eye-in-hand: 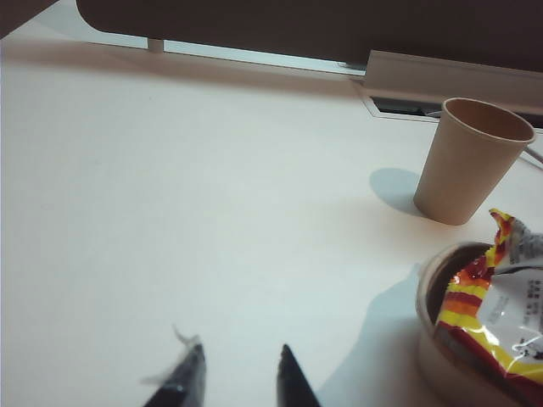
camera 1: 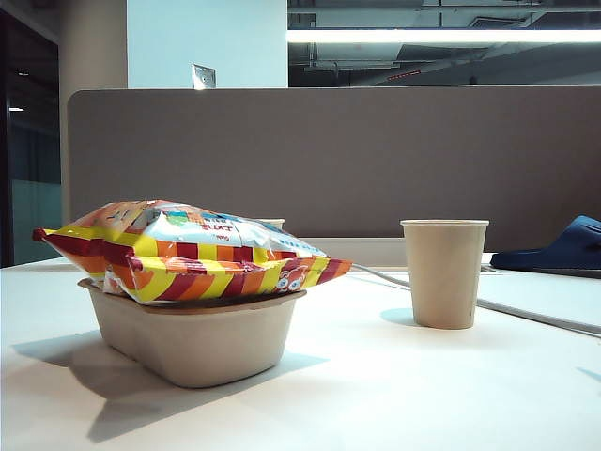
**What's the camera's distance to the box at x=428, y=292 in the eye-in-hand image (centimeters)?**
approx. 22.0 cm

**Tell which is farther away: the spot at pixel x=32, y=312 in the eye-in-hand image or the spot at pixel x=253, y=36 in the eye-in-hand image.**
the spot at pixel x=253, y=36 in the eye-in-hand image

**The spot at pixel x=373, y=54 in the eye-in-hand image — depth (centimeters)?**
approx. 57.8 cm

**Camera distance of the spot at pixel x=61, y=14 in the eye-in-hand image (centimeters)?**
approx. 66.0 cm

